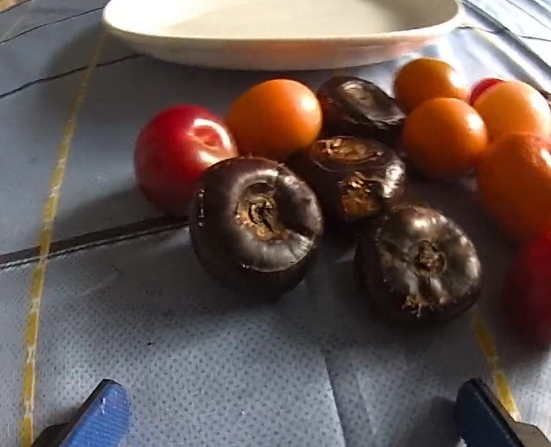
1. Tell me the distance between the camera and the surface at (302,224).
Roughly 124 mm.
2. Find how much deeper the surface at (127,38) is than the surface at (213,229) in this image.
79 mm more distance.
3. Can you estimate how far the surface at (213,229) is from the surface at (303,11)?
That's roughly 240 mm.
4. How much farther than the surface at (241,412) is the surface at (48,228) from the camera?
Depth difference is 49 mm.
